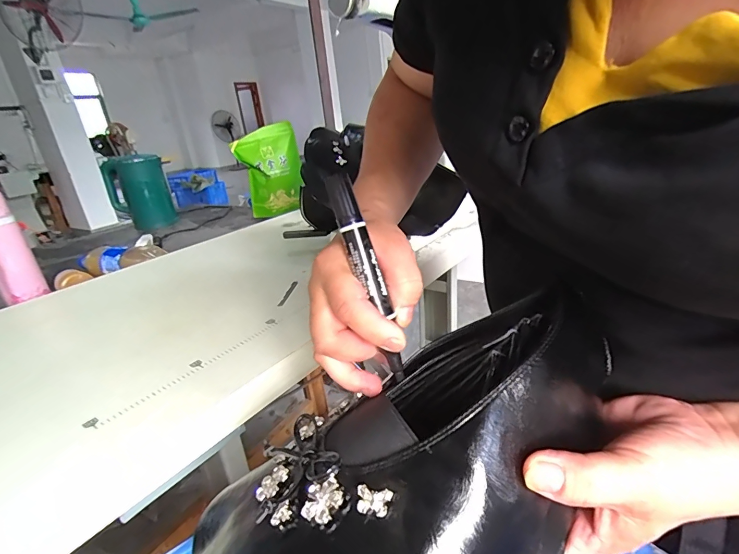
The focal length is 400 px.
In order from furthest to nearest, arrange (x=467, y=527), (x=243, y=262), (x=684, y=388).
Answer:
(x=243, y=262), (x=684, y=388), (x=467, y=527)

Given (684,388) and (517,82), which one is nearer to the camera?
(517,82)

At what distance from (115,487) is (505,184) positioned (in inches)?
14.24

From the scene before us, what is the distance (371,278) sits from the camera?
9.61 inches

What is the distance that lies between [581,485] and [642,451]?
3.7 cm

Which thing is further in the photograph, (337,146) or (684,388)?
(337,146)

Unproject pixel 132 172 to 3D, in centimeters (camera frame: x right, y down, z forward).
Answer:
(-73.6, -32.4, 123.0)

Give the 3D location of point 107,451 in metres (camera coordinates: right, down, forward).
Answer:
(-0.218, 0.145, 0.330)

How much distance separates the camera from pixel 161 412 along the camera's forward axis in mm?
367

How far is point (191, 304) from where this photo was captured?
1.828 feet

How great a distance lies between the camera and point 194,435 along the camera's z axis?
0.351m

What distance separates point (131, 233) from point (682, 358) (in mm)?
1412

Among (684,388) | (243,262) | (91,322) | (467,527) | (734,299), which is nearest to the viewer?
(734,299)

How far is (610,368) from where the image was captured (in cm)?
25.2

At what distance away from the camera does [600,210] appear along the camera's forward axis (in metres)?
0.155

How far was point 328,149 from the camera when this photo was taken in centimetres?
60.1

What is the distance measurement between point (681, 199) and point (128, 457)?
0.404 meters

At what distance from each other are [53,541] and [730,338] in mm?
449

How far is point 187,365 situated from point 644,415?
392mm

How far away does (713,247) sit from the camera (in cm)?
13.1

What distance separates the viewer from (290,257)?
699 mm

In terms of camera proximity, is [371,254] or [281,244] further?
[281,244]

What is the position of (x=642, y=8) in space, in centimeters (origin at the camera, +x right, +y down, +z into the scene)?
(10.5, -10.3, 15.2)
